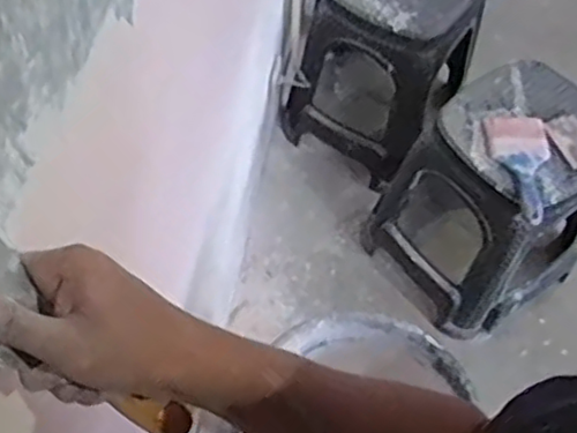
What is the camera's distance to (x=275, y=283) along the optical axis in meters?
1.725

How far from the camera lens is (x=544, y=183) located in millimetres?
1354

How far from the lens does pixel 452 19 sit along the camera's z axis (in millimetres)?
1500

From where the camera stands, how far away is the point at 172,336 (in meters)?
0.370

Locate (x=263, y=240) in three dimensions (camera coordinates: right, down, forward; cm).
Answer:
(-6.0, 5.8, 174.1)

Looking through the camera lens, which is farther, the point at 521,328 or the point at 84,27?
the point at 521,328

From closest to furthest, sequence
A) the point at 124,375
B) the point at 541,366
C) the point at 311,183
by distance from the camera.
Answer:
1. the point at 124,375
2. the point at 541,366
3. the point at 311,183

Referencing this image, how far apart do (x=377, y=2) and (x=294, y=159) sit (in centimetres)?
51.3

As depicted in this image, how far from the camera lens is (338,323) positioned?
0.983m

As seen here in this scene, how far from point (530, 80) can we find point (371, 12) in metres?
0.338

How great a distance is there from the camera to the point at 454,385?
3.149 ft

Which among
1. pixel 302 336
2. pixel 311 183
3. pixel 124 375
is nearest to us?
pixel 124 375

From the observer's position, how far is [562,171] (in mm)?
1378

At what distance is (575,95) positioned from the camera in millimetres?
1406

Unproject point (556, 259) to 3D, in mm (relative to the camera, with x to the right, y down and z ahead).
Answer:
(612, 101, 1757)

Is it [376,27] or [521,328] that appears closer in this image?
[376,27]

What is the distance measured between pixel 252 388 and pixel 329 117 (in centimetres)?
146.2

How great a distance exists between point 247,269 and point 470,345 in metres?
0.537

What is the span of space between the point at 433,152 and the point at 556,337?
581 mm

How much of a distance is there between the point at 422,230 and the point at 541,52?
69.9 cm

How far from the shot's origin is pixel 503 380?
5.529ft

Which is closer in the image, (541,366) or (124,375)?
(124,375)

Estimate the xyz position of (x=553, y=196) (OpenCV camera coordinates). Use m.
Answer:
(0.463, -0.032, 1.356)
